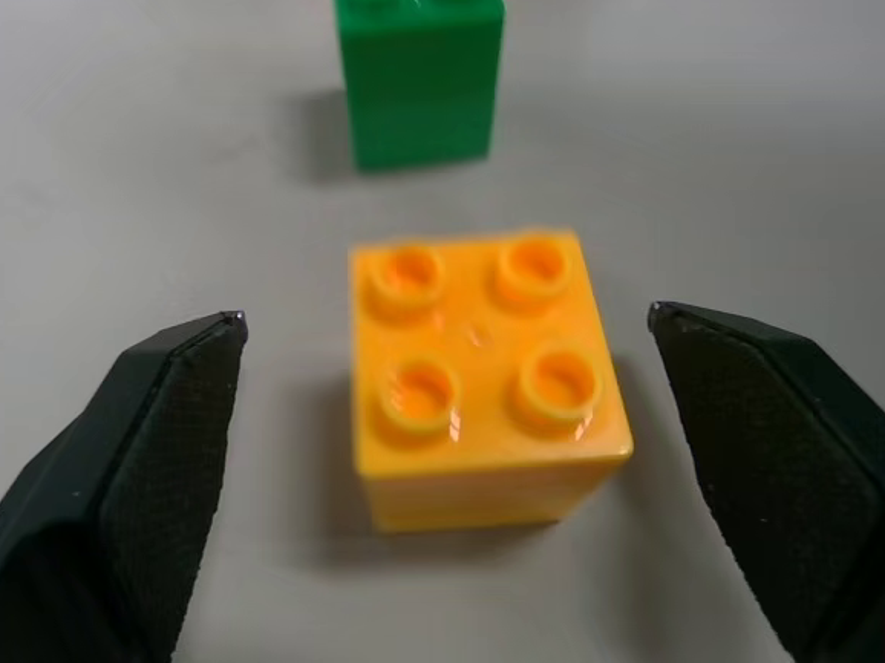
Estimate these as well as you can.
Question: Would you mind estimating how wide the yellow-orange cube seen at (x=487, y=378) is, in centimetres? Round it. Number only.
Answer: 3

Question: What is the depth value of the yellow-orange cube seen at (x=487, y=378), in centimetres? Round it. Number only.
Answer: 8

